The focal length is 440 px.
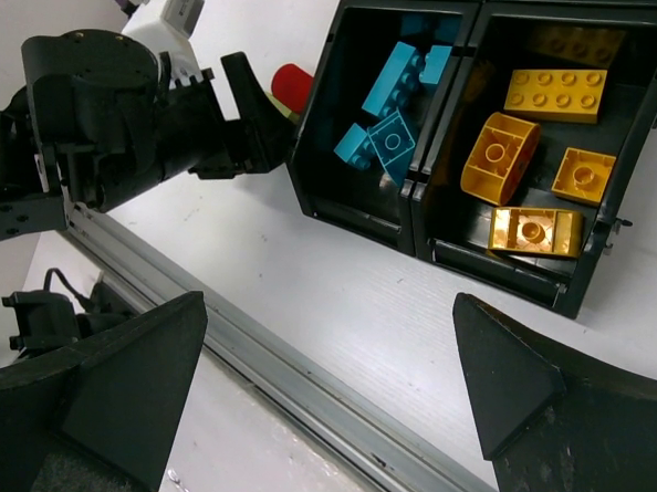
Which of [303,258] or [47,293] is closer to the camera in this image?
[303,258]

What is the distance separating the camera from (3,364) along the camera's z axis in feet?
1.387

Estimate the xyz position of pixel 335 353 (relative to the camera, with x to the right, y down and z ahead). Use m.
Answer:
(0.007, 0.100, 0.406)

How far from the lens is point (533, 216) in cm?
31.0

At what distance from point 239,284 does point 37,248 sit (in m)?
0.469

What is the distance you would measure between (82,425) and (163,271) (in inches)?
19.95

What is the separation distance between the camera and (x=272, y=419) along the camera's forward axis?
1.419 ft

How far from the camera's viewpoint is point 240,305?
0.480 meters

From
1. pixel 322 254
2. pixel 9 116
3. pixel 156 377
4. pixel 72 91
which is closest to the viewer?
pixel 156 377

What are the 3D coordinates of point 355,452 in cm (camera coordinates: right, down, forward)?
(2.5, 18.8, 39.2)

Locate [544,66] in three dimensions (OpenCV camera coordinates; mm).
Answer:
(163, -135, 319)

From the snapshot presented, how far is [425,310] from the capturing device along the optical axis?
0.362 metres

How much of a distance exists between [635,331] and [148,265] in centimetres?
53.5

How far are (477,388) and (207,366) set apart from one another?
1.379ft

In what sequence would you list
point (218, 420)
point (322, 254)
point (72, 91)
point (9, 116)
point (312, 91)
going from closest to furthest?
point (72, 91), point (9, 116), point (312, 91), point (322, 254), point (218, 420)

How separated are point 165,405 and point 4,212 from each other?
22.5 cm

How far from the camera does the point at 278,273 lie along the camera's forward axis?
454 mm

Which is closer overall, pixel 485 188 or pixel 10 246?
pixel 485 188

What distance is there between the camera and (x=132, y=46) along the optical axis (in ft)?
0.924

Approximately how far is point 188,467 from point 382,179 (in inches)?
15.25

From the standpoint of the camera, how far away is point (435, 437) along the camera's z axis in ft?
1.135

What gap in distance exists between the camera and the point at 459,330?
14.0cm

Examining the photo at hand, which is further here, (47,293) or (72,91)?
(47,293)
